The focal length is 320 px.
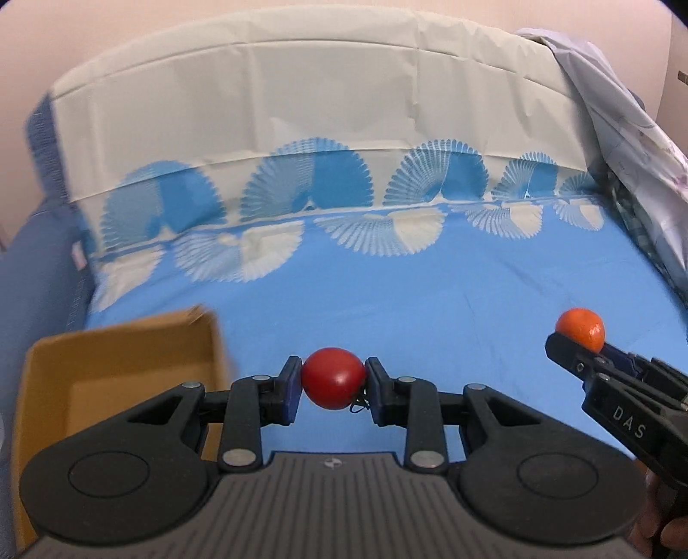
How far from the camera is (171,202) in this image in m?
0.54

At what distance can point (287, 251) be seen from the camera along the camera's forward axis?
0.58m

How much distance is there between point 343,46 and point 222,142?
0.28 meters

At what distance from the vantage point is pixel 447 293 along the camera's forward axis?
519 millimetres

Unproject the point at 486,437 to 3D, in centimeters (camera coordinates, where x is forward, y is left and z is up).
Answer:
(6.5, -3.7, -3.6)

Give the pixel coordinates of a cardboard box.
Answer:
(47,365)

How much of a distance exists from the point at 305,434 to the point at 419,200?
543 mm

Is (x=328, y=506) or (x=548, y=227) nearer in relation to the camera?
(x=328, y=506)

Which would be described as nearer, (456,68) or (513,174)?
(456,68)

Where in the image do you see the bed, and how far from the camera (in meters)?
(430, 292), 0.523 meters

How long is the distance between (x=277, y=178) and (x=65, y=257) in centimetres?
44.8

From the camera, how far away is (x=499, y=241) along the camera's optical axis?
61.5cm

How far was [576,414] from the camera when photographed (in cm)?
35.0

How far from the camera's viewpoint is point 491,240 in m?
0.61

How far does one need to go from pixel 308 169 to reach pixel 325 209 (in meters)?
0.10

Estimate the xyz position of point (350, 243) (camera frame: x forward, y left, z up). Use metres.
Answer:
(0.599, -0.028, 0.082)

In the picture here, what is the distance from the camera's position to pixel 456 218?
660 mm

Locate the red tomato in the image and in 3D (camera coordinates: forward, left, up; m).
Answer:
(334, 384), at (0.133, 0.001, -0.042)

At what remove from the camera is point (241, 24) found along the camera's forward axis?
15.68 inches

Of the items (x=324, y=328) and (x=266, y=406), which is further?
(x=324, y=328)
